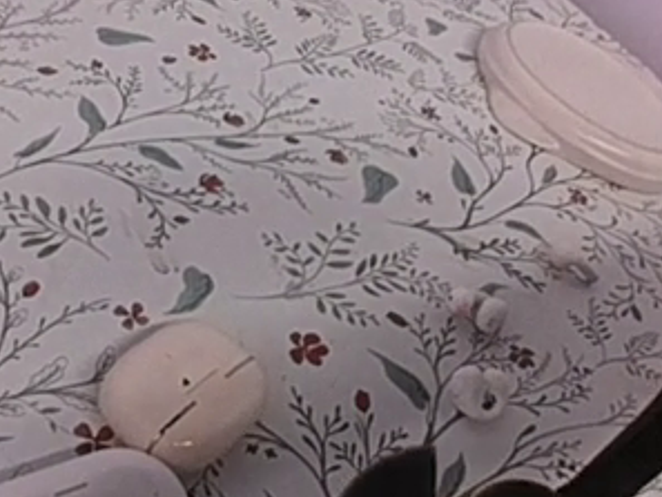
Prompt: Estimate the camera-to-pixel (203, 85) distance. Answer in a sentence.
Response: Along the camera's viewing axis, pixel (203, 85) is 38.9 centimeters out.

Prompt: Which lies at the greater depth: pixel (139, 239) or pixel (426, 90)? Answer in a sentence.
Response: Looking at pixel (139, 239) and pixel (426, 90), the one further back is pixel (426, 90).

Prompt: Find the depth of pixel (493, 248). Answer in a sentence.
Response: Measured from the camera, pixel (493, 248) is 38.2 centimeters away.

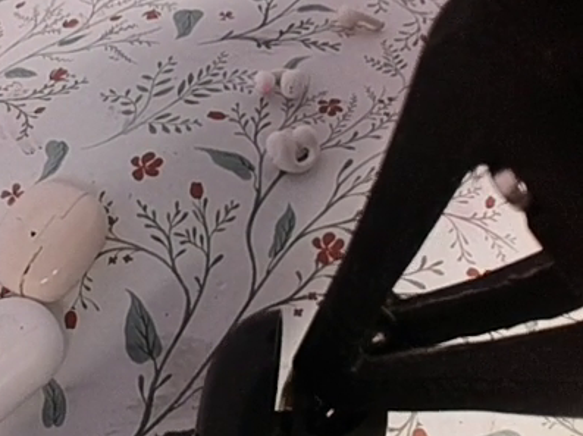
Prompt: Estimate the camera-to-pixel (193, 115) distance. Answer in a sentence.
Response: Along the camera's viewing axis, pixel (193, 115) is 25.6 centimeters out.

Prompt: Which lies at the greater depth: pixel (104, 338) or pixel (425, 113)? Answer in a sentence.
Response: Looking at pixel (104, 338) and pixel (425, 113), the one further back is pixel (104, 338).

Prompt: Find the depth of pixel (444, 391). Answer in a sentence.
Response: Measured from the camera, pixel (444, 391) is 8.3 centimeters away.

